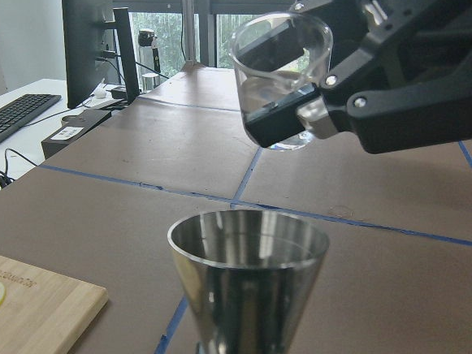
Input: Was the camera aimed too far left to have the cutting board located at column 48, row 307 centred?
Output: No
Input: If an object at the centre and the cutting board located at column 48, row 307 were listed from right to left, would the cutting board located at column 48, row 307 be listed before or after the centre object?
Output: After
